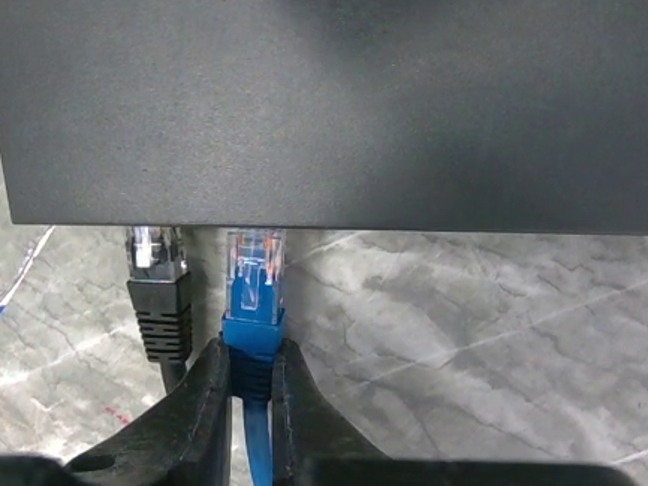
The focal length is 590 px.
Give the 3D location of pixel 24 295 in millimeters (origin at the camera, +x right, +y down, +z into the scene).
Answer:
(-86, 15, 161)

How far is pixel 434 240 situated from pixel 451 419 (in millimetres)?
46

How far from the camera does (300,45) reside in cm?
10.7

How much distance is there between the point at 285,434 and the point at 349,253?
6.0cm

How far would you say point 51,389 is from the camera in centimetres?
16.7

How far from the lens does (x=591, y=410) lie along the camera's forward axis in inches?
5.48

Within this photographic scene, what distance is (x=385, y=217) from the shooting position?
112 mm

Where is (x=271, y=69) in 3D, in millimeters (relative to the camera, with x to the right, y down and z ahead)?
(-10, -32, 109)

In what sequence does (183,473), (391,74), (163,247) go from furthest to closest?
(163,247)
(391,74)
(183,473)

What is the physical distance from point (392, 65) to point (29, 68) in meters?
0.07

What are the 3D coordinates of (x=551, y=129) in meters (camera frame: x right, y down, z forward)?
(0.038, -0.019, 0.103)

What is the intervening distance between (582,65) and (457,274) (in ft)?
0.17

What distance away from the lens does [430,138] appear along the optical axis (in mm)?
107

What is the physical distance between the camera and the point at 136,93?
0.12 meters

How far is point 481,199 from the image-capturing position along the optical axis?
10.8cm

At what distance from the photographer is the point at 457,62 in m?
0.10

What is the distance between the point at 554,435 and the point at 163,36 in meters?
0.12

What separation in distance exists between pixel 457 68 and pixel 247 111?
0.04m

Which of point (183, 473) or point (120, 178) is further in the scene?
point (120, 178)

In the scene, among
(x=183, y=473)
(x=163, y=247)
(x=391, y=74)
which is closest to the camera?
(x=183, y=473)

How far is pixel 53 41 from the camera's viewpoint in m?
0.12

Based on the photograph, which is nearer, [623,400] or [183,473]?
[183,473]

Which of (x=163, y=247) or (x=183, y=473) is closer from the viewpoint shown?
(x=183, y=473)
